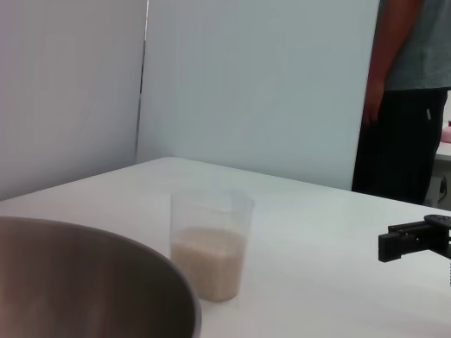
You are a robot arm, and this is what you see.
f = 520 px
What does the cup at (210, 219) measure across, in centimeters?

Around 5.9 cm.

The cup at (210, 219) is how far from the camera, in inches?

Around 15.4 in.

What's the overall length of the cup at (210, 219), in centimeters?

Around 9.6 cm.

